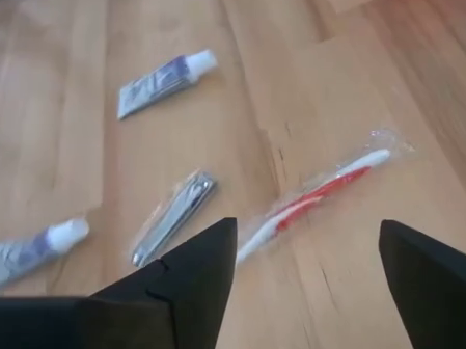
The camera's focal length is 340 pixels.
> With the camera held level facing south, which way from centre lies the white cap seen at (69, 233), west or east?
east
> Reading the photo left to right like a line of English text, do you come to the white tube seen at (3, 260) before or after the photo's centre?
before
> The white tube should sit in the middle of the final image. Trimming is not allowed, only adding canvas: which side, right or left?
left
